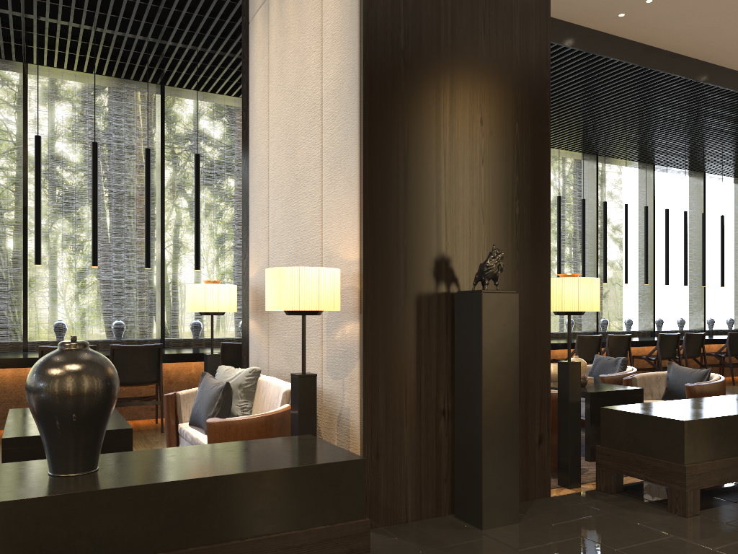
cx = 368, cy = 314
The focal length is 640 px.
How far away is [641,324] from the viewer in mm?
12007

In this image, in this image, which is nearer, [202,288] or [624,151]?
[202,288]

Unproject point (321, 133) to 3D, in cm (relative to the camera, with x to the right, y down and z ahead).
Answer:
(-28, -107, 376)

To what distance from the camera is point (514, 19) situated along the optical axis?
12.1ft

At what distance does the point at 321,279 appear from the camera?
306 centimetres

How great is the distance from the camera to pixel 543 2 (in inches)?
149

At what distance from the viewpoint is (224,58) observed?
7.07m

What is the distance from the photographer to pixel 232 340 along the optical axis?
8381 millimetres

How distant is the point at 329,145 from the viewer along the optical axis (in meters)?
3.65

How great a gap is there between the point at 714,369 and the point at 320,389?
378 inches

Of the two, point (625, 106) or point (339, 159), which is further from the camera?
point (625, 106)

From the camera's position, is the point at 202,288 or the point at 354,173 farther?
the point at 202,288

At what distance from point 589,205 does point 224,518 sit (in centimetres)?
1062

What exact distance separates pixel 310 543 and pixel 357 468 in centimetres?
33

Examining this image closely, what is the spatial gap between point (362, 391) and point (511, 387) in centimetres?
77

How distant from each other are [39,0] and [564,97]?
6.14 meters

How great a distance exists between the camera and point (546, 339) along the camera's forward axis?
379cm

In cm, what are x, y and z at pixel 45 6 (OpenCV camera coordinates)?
(-322, -307, 636)

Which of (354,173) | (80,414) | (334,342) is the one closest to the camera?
(80,414)

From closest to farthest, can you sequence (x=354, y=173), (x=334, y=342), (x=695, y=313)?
(x=354, y=173) < (x=334, y=342) < (x=695, y=313)

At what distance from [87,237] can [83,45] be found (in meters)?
2.18

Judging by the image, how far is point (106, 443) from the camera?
316 centimetres

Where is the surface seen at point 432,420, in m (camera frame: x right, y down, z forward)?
(0.34, 0.57, 3.42)
